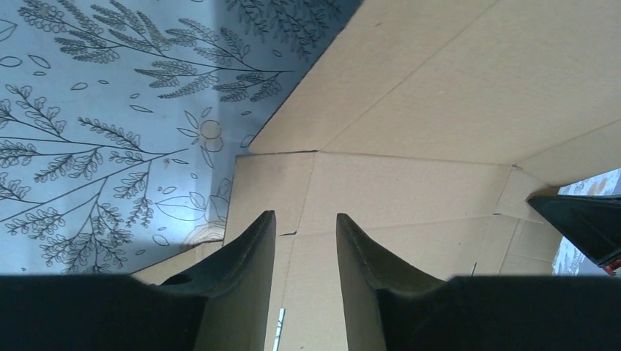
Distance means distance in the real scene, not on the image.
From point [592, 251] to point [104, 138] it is 419 millimetres.
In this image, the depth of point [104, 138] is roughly 140 millimetres.
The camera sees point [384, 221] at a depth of 254 millimetres.
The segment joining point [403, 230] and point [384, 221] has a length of 30 millimetres.
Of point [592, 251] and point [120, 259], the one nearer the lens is point [120, 259].
